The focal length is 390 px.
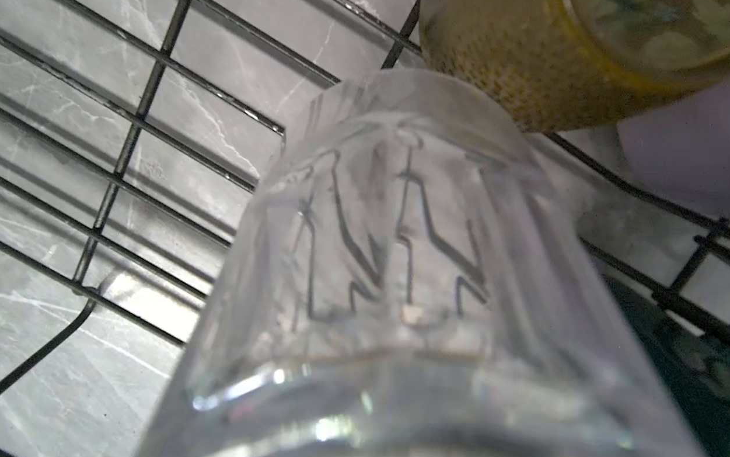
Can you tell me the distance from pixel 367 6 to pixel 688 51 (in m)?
0.125

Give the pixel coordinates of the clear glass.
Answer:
(412, 317)

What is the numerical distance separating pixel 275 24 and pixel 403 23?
5.5 cm

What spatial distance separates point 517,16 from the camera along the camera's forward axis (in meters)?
0.077

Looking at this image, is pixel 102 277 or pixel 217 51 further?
pixel 102 277

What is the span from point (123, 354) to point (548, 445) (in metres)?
0.212

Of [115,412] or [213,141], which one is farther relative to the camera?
[115,412]

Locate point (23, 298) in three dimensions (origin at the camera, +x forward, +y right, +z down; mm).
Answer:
(200, -174, 33)

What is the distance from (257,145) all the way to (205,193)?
1.31 inches

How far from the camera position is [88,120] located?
0.176 meters

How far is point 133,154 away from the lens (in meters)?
0.179

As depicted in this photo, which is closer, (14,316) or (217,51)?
(217,51)

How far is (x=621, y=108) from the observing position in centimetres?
8.4

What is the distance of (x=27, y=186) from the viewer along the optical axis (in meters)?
0.185

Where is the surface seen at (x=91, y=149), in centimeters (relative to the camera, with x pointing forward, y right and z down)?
(17.9, -12.7, -3.5)

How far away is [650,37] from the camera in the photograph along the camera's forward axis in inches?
2.65

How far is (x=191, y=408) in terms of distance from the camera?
6.2cm

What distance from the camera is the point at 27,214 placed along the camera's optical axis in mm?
188
